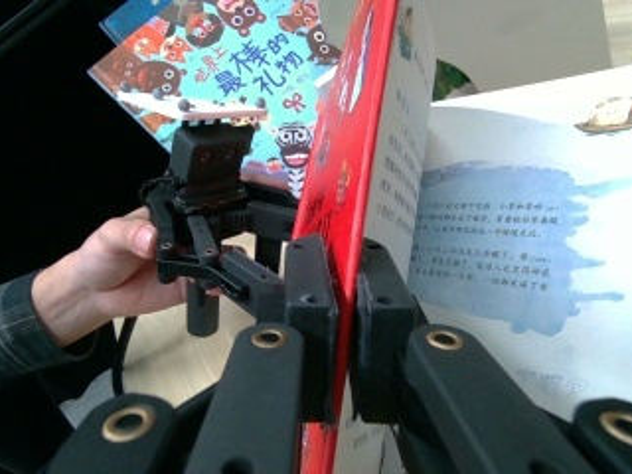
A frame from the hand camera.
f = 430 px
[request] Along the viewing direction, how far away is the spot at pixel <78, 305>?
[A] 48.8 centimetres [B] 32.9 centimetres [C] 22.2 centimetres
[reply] [B]
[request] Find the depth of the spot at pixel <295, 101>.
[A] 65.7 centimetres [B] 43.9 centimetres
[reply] [B]
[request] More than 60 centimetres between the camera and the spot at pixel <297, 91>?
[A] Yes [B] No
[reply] [B]
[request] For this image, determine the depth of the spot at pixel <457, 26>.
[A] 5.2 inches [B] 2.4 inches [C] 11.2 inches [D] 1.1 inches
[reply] [C]
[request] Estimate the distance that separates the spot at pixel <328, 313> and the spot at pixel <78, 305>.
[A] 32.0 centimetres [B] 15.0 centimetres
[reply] [A]
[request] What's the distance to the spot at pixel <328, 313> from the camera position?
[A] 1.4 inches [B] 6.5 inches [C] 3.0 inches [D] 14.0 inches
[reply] [C]
